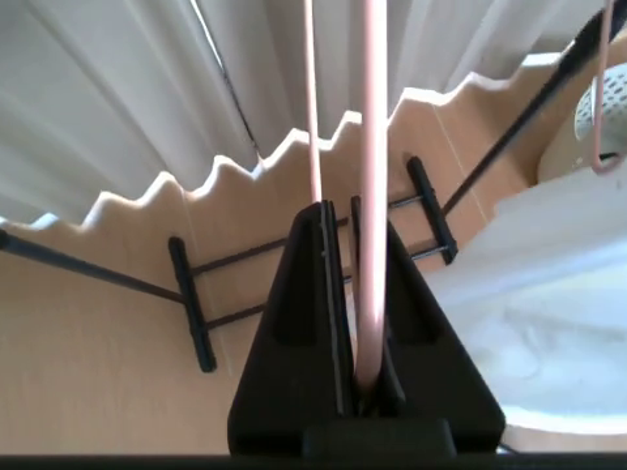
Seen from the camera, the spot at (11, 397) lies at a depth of 46.0 inches.
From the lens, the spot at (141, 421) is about 44.9 inches away.
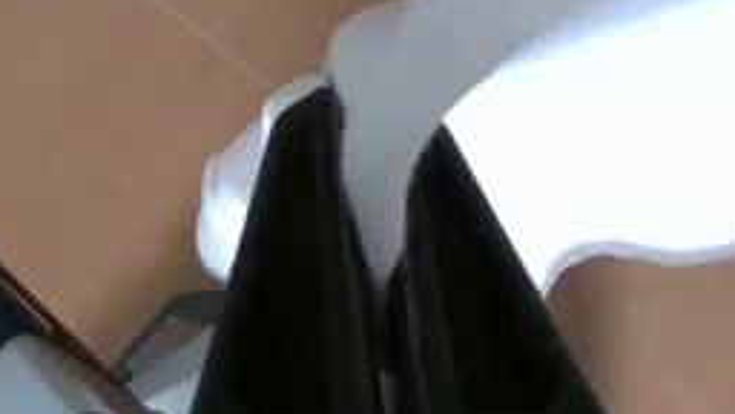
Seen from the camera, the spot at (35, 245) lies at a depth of 54.8 inches.
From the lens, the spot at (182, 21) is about 54.4 inches away.
